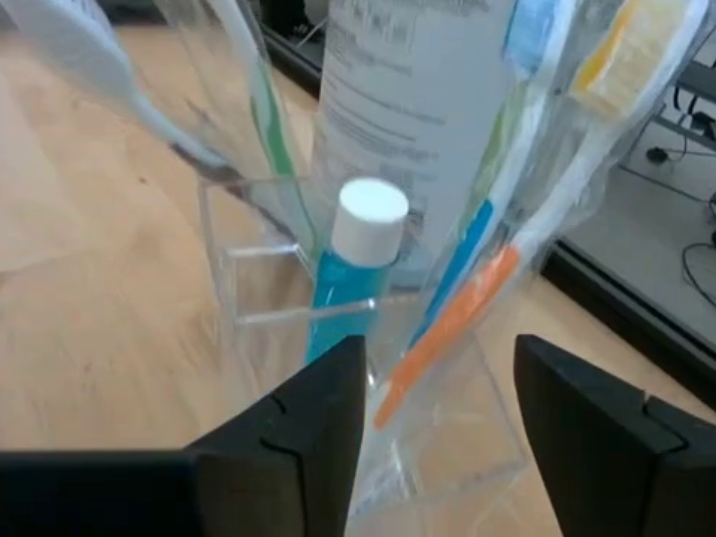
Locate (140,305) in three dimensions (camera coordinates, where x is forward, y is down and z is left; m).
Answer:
(0.232, 0.017, 0.101)

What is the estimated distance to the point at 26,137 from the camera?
0.319m

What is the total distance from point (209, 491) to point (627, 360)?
0.856 feet

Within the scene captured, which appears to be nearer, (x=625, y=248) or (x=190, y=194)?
(x=190, y=194)

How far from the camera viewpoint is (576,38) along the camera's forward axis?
12.8 centimetres

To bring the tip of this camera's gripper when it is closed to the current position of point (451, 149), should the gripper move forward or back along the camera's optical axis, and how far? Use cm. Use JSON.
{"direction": "forward", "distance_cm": 9.3}

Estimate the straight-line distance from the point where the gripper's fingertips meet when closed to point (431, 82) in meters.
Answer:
0.118

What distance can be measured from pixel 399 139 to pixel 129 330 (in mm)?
145

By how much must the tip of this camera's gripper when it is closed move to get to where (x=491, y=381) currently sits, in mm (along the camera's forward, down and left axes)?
(107, 32, -42)

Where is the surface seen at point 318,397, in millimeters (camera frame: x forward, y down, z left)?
(74, 20, 6)

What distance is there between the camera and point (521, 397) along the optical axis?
0.099 metres

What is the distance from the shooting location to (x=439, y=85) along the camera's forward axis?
0.602 feet

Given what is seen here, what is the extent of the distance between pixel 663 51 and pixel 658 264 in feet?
6.528

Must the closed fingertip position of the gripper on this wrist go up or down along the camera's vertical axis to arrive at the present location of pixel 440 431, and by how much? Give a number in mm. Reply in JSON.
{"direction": "down", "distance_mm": 50}

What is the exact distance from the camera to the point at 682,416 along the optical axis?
6.4cm

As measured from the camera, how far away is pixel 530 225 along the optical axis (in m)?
0.132

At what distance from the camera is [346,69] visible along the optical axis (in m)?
0.204

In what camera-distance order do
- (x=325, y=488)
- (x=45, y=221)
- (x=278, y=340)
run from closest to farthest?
(x=325, y=488)
(x=278, y=340)
(x=45, y=221)

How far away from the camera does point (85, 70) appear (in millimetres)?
106

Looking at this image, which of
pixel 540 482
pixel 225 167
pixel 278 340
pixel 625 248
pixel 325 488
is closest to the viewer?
pixel 325 488

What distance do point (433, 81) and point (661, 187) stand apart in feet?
8.434

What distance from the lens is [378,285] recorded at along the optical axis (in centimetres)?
16.5

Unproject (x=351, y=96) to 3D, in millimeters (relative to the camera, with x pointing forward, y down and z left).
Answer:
(206, -73, 2)

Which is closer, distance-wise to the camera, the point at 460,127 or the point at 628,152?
the point at 460,127

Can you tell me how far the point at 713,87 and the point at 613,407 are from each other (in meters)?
2.503

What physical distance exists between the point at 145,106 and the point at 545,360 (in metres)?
0.109
